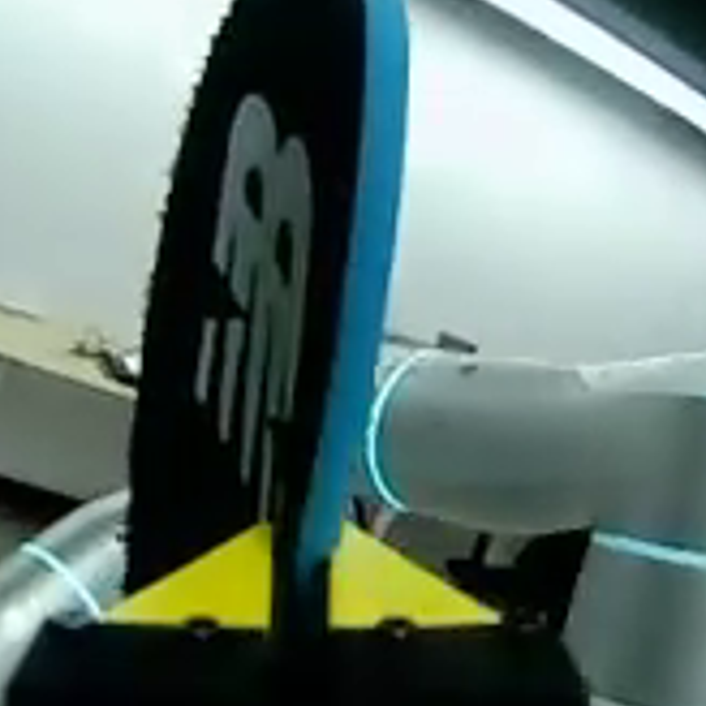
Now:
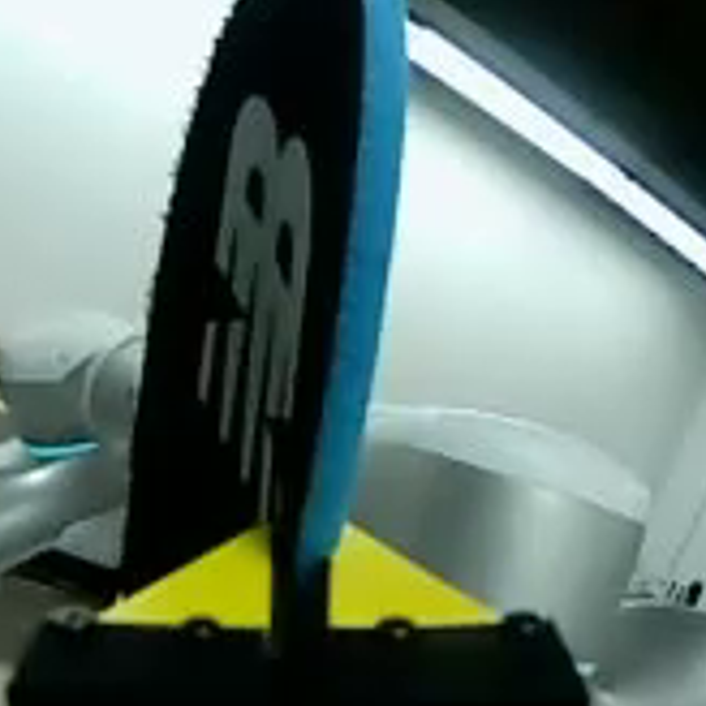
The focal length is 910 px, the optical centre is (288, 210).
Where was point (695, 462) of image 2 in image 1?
out of view
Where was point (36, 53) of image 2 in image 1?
[119, 32]
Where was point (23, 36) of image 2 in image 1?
[104, 16]
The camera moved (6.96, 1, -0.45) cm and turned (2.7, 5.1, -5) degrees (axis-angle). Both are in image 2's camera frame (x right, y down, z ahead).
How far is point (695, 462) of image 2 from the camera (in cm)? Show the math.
Match in image 1: out of view, so can't triangulate
Depth ≈ 451.3 cm
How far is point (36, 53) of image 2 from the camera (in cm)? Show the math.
Match in image 1: (119, 32)
Lens distortion: too large to triangulate
Depth ≈ 309.3 cm
